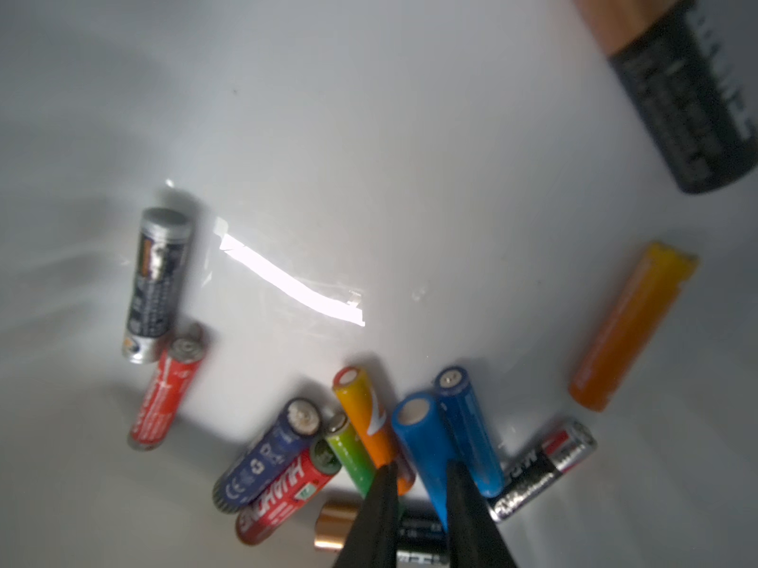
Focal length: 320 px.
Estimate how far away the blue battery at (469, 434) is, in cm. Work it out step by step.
True size ≈ 4.1 cm
Endpoints: (446, 369), (491, 496)
Size in pixels = √((491 - 446)² + (496 - 369)²) = 135 px
Depth = focal length · true size / size in pixels = 320 · 4.1 / 135 = 9.7 cm
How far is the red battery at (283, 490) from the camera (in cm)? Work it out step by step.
True size ≈ 1.2 cm
Endpoints: (274, 481), (299, 508)
Size in pixels = √((299 - 274)² + (508 - 481)²) = 37 px
Depth = focal length · true size / size in pixels = 320 · 1.2 / 37 = 10.4 cm
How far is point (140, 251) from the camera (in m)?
0.08
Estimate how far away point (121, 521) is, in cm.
10.0
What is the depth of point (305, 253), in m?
0.08
